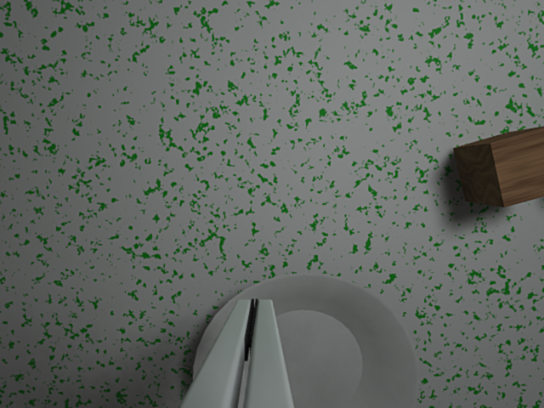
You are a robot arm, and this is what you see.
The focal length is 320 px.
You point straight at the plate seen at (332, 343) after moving 0.056 m to the right and 0.069 m down.
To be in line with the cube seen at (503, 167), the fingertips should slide 0.153 m to the right.
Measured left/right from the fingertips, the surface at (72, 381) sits 0.157 m to the left.
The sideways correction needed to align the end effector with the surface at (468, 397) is 0.169 m to the right.
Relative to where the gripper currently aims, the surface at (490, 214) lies 0.175 m to the right and 0.034 m up.
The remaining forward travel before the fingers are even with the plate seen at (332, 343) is 0.089 m.
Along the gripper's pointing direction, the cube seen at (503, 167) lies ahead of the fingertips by 0.051 m.
